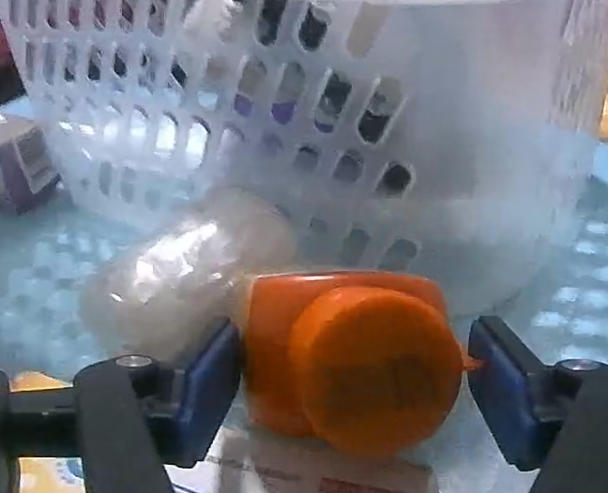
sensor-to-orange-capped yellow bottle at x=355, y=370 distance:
12.8 centimeters
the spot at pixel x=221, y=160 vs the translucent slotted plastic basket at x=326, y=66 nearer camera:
the translucent slotted plastic basket at x=326, y=66
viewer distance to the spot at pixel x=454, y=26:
17.7 centimeters
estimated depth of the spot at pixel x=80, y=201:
34.6 centimeters
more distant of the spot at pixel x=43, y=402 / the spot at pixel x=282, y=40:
the spot at pixel x=282, y=40
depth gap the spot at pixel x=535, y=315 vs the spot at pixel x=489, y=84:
4.7 centimeters
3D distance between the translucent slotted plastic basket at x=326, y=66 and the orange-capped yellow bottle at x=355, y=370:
10.7 centimeters
